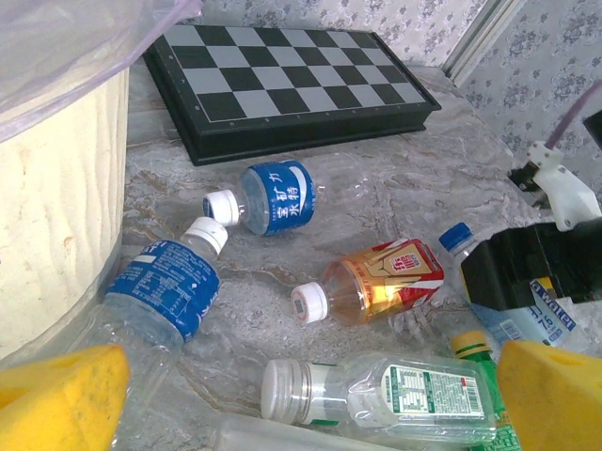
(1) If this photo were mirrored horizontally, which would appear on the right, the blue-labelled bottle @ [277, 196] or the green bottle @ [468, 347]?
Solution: The blue-labelled bottle.
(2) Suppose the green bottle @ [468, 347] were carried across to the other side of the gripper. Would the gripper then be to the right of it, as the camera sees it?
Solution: Yes.
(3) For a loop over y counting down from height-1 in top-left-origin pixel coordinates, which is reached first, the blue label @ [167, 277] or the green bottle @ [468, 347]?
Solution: The green bottle.
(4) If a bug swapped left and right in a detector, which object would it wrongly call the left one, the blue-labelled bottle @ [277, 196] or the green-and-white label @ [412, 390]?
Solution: The green-and-white label.
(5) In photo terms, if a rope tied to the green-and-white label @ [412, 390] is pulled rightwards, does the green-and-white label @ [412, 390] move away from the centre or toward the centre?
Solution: Away from the centre.
